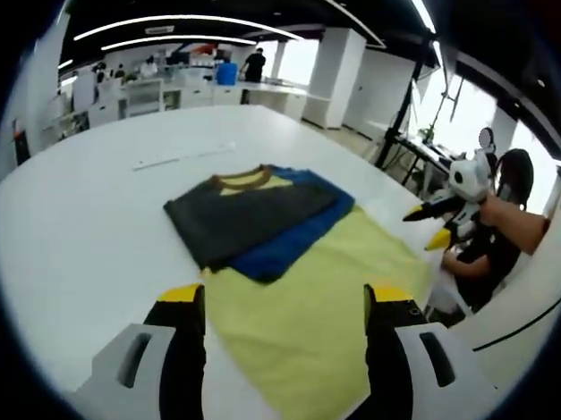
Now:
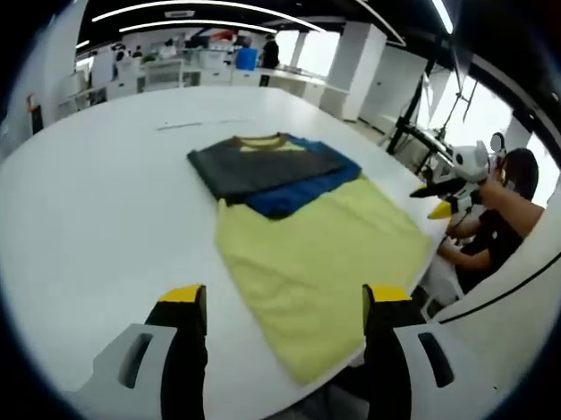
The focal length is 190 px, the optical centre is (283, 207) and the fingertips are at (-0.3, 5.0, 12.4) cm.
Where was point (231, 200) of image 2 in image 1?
[215, 266]
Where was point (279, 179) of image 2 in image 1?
[266, 231]
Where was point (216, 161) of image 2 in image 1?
[196, 214]
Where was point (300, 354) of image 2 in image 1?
[303, 413]
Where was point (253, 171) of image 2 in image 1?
[237, 224]
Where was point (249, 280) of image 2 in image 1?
[246, 355]
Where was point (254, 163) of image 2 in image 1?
[237, 213]
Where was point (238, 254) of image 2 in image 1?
[231, 331]
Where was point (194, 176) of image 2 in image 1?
[173, 234]
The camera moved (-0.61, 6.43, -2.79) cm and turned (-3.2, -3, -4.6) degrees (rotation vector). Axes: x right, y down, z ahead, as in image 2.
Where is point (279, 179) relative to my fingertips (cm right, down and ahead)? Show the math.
Match in image 1: (266, 231)
Lens distortion: small
With the camera's turn undone = (266, 231) rotated by (3.2, 3, 4.6) degrees = (275, 219)
Shift in y = 219 - 179 = 40 px
Pixels from centre = 219 - 207 = 12 px
Depth = (focal length * move down - pixels from centre * move ahead) / shift = (190 * 6.43 - 12 * (-2.79)) / 40 = (1221.7 - (-33.48)) / 40 = 1255.18 / 40 = 31.4 cm
Right of the camera ~ -0.7 cm
Down from the camera ~ -4.8 cm
Offset = (right, down, depth) - fingertips = (-0.7, -4.8, 31.4) - (-0.3, 5.0, 12.4) = (-0.4, -9.8, 19.0) cm
Between the fingers? no
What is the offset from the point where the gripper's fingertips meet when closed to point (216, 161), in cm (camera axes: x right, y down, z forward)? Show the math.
Match in image 1: (196, 214)
Lens distortion: too large to triangulate
Estimated depth ~ 31.4 cm
Right of the camera ~ -11.8 cm
Down from the camera ~ -8.2 cm
Offset = (right, down, depth) - fingertips = (-11.8, -8.2, 31.4) - (-0.3, 5.0, 12.4) = (-11.5, -13.2, 19.0) cm
Between the fingers? no
